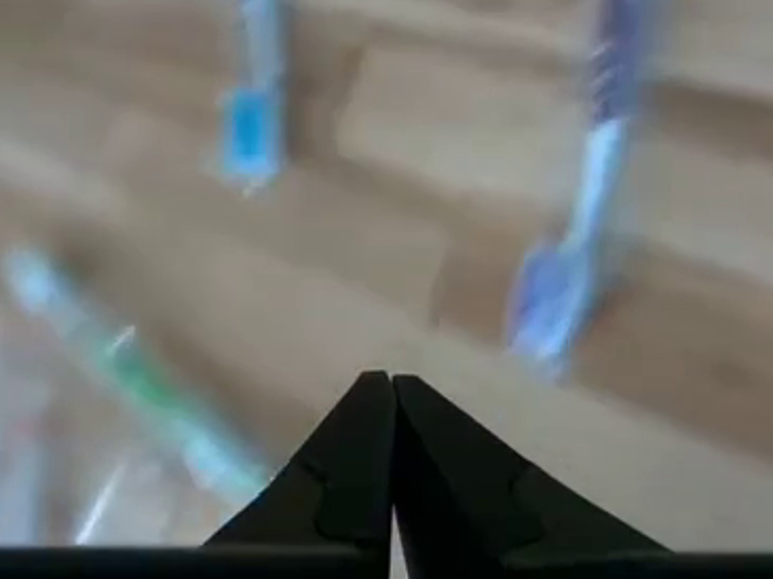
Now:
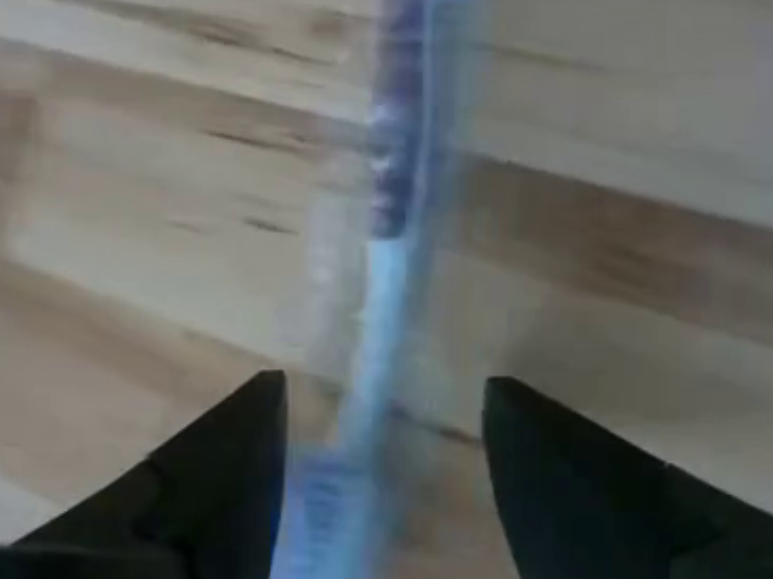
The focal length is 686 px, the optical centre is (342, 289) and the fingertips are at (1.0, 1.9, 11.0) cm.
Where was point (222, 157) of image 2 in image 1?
[489, 82]
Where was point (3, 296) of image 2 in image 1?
[340, 175]
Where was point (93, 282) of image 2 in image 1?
[403, 164]
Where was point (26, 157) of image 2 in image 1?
[356, 87]
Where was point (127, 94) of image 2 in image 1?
[425, 43]
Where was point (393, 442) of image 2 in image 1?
[601, 250]
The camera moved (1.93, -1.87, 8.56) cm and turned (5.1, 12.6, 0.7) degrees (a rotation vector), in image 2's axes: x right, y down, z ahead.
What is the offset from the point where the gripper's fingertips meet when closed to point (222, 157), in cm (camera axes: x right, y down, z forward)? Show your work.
Match in image 1: (489, 82)
Lens distortion: small
With the camera's turn undone = (489, 82) rotated by (-5.1, -12.6, -0.7) degrees = (332, 150)
Parallax in x = 332 - 222 = 110 px
Pixels from centre = 332 - 342 = -10 px
Depth = (focal length · move right - pixels from centre · move ahead) / parallax = (686 · 1.93 - (-10) · 8.56) / 110 = (1323.98 - (-85.6)) / 110 = 1409.58 / 110 = 12.8 cm
Right of the camera = (x - centre x) · depth / focal length = (222 - 342) · 12.8 / 686 = -2.2 cm
Down from the camera = (y - centre y) · depth / focal length = (157 - 289) · 12.8 / 686 = -2.5 cm
From the fingertips = (right, down, depth) - fingertips = (-2.2, -2.5, 12.8) - (1.0, 1.9, 11.0) = (-3.2, -4.4, 1.8) cm
Is that point where the fingertips would close? no
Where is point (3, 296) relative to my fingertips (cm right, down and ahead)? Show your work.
Match in image 1: (340, 175)
Lens distortion: small
With the camera's turn undone = (340, 175) rotated by (-5.1, -12.6, -0.7) degrees = (186, 236)
Parallax in x = 186 - 3 = 183 px
Pixels from centre = 186 - 342 = -156 px
Depth = (focal length · move right - pixels from centre · move ahead) / parallax = (686 · 1.93 - (-156) · 8.56) / 183 = (1323.98 - (-1335.36)) / 183 = 2659.34 / 183 = 14.5 cm
Right of the camera = (x - centre x) · depth / focal length = (3 - 342) · 14.5 / 686 = -7.2 cm
Down from the camera = (y - centre y) · depth / focal length = (296 - 289) · 14.5 / 686 = 0.1 cm
From the fingertips = (right, down, depth) - fingertips = (-7.2, 0.1, 14.5) - (1.0, 1.9, 11.0) = (-8.2, -1.8, 3.5) cm
Is that point where the fingertips would close? no
